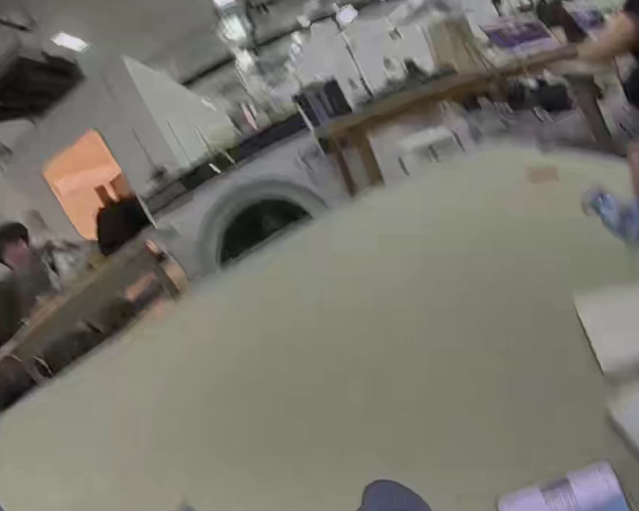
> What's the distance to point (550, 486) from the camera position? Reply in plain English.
0.17 m.
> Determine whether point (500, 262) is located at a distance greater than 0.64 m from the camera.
no
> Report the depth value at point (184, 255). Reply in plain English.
It's roughly 1.33 m from the lens.
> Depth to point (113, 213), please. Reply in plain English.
The camera is 1.28 m from point (113, 213).
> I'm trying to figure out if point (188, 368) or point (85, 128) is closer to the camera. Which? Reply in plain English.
Point (188, 368), it seems.
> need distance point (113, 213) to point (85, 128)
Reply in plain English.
They're about 5.45 m apart.
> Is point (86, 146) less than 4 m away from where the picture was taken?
no
